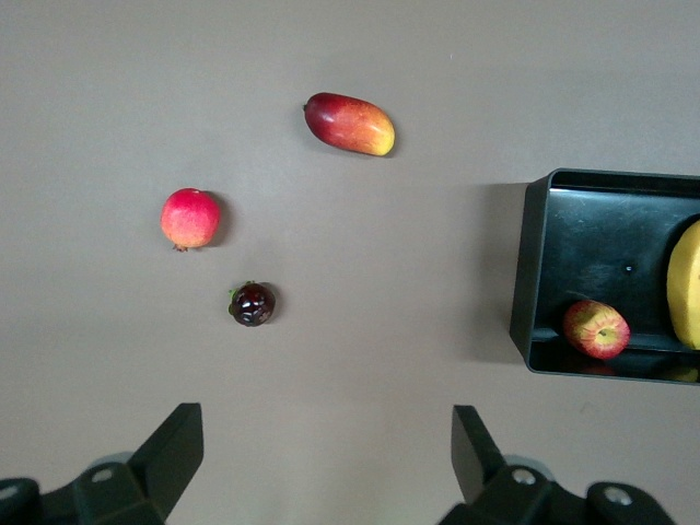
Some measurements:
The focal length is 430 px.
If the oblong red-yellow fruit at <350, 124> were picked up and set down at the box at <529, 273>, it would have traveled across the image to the right.
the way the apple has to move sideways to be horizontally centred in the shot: left.
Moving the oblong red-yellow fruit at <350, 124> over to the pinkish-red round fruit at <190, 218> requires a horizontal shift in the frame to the left.
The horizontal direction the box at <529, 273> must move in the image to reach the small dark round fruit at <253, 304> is left.
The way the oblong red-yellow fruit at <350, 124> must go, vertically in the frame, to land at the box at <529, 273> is down.
